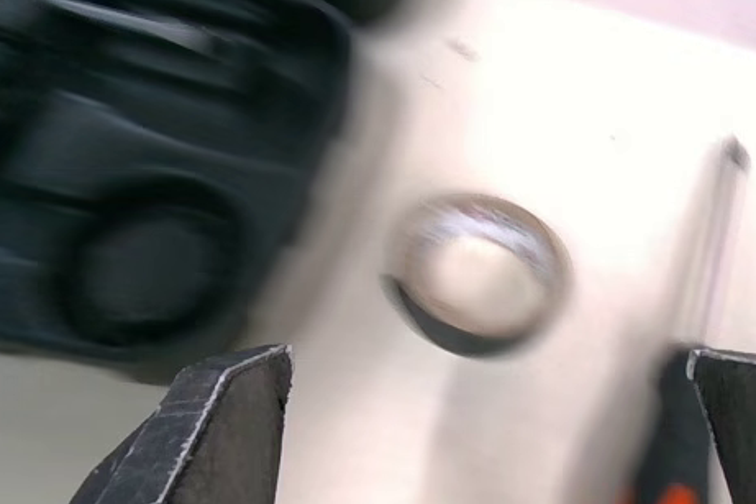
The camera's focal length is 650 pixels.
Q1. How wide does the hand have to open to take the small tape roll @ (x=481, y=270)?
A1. 5.2 cm.

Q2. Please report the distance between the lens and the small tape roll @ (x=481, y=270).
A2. 19.6 cm.

